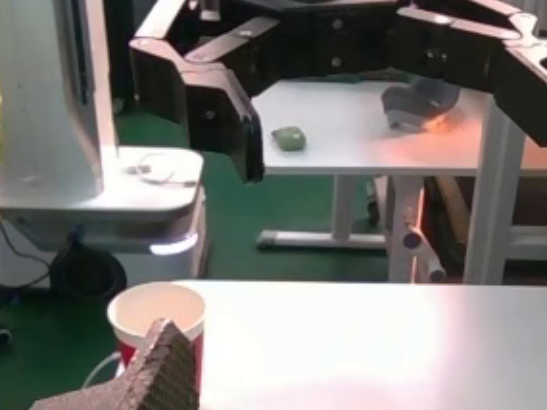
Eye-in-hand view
- the surface at (x=233, y=389) camera distance (metres): 0.81
- the surface at (x=2, y=309) vs the surface at (x=292, y=190) nearer: surface at (x=2, y=309)
- camera depth of the surface at (x=380, y=278) (metres): 2.32
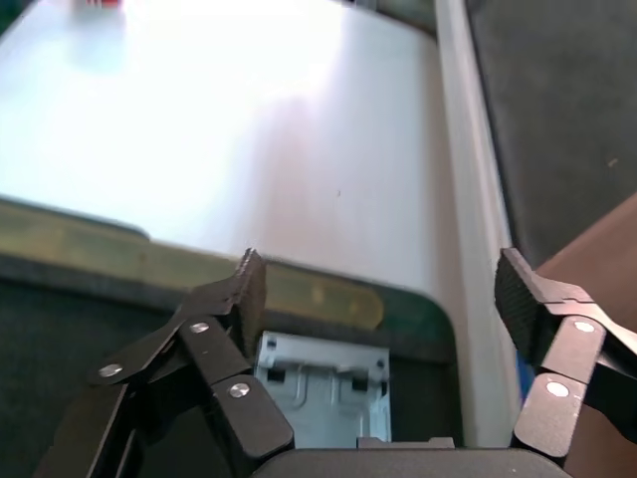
- the surface at (x=33, y=113) camera distance (metres): 0.46
- the surface at (x=50, y=334) vs the surface at (x=598, y=260) nearer: surface at (x=598, y=260)
- camera depth of the surface at (x=82, y=215) (metres): 0.42
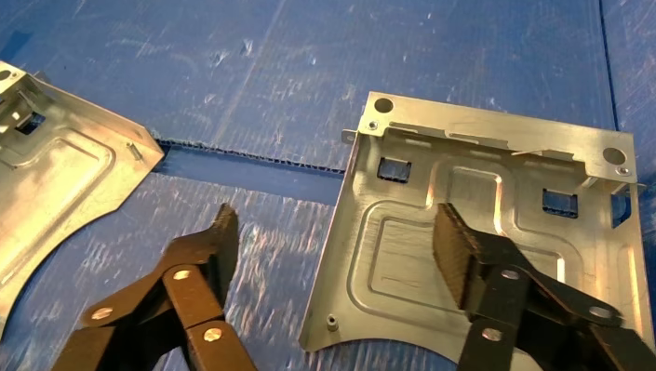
- the surface at (x=547, y=359) camera distance (metres): 0.11
- the surface at (x=85, y=357) vs the surface at (x=234, y=126) nearer: surface at (x=85, y=357)
- camera depth of the surface at (x=153, y=240) (metres): 0.19
